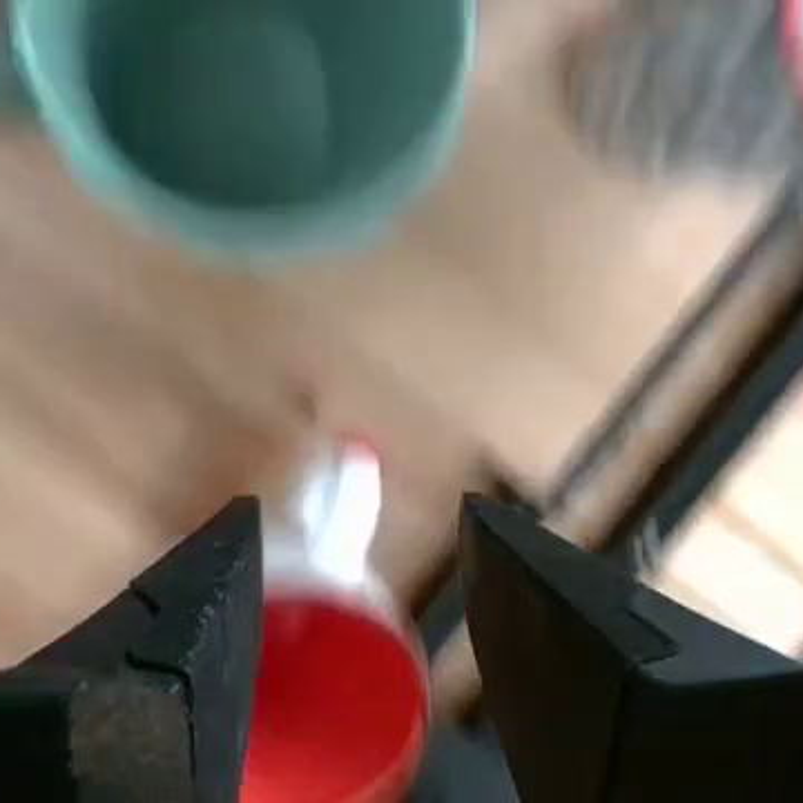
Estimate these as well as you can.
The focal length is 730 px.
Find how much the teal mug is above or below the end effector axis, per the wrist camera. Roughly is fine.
up: 6 cm

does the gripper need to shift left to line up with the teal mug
yes

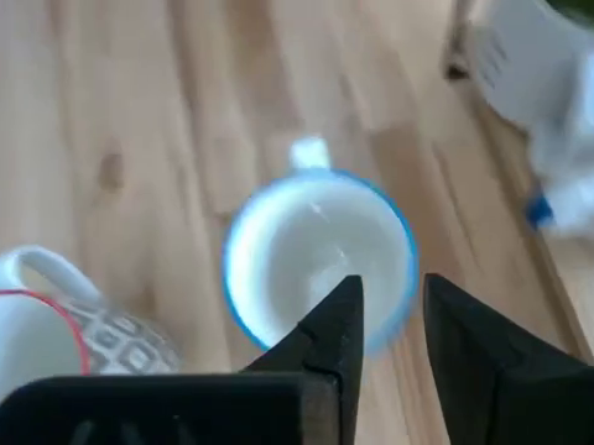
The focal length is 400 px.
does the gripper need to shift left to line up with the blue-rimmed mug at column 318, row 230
yes

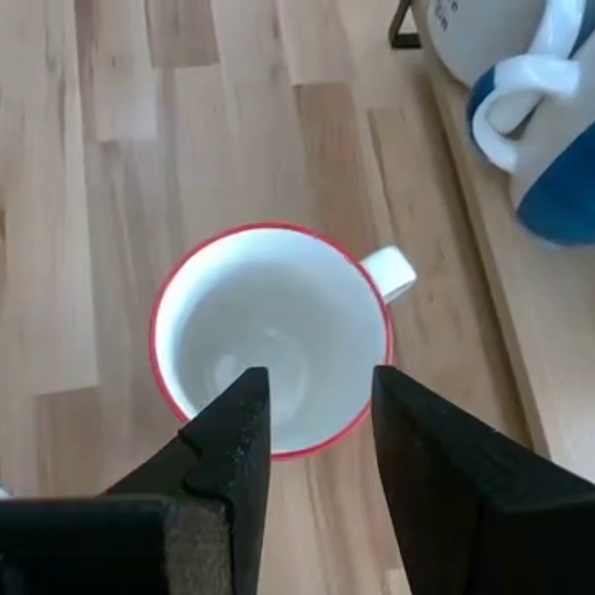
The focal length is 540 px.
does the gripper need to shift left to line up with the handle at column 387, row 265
no

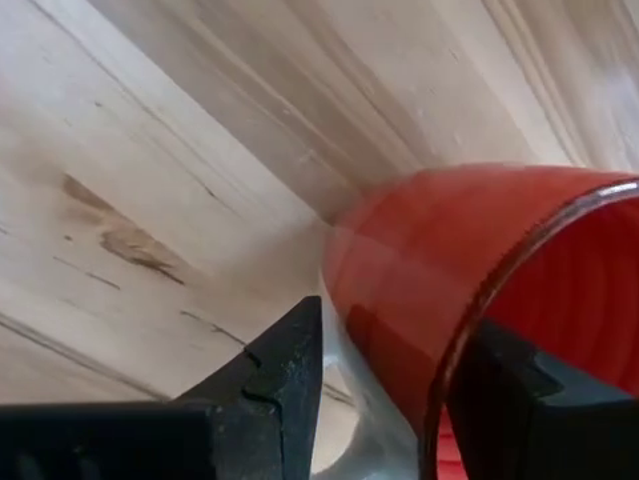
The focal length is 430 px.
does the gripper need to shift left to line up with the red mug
no

